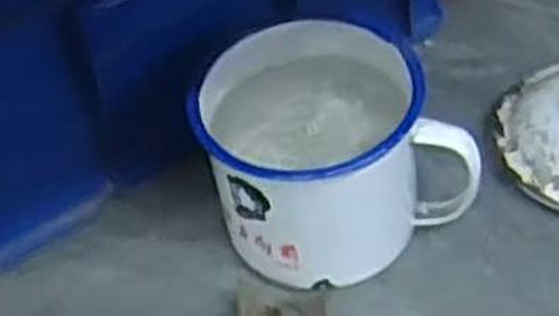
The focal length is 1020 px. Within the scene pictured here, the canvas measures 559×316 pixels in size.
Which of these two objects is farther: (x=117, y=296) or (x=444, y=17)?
(x=444, y=17)

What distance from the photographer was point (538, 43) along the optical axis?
615 mm

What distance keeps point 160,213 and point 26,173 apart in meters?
0.09

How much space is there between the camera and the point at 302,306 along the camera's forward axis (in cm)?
49.9

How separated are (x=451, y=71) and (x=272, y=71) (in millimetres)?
148

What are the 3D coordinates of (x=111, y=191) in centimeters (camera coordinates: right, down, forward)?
(-9.0, 1.8, 55.6)

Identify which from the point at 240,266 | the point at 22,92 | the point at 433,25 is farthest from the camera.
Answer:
the point at 433,25

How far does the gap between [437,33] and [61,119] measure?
0.25 meters

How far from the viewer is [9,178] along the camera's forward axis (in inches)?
19.91

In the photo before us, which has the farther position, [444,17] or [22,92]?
[444,17]

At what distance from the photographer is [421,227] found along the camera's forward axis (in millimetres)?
523

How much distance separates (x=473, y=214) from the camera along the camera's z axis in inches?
20.85

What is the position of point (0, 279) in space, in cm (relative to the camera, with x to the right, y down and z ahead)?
(-14.3, 6.2, 53.3)

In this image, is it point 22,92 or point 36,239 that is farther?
point 36,239

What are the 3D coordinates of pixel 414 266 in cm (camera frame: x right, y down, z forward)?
(6.7, 5.4, 51.3)

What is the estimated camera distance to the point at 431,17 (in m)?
0.62

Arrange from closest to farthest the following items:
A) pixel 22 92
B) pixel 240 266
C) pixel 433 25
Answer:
pixel 22 92
pixel 240 266
pixel 433 25

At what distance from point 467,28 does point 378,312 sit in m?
0.22

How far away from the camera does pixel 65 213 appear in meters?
0.55

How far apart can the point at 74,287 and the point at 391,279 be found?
0.531 feet

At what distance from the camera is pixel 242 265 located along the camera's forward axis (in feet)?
1.72

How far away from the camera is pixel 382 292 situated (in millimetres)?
504

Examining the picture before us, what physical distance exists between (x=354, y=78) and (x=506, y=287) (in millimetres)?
127
